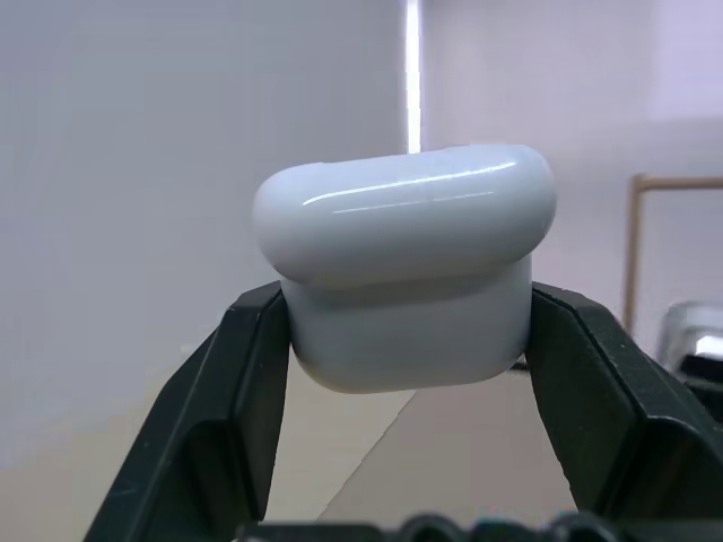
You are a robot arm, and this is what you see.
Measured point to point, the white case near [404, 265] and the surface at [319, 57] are 84.7 cm apart.
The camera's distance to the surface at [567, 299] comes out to 8.1 cm.
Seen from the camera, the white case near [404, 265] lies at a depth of 7.6 cm.
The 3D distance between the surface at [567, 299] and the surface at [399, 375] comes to 3.5 cm.
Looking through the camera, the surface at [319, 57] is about 81.8 cm away.
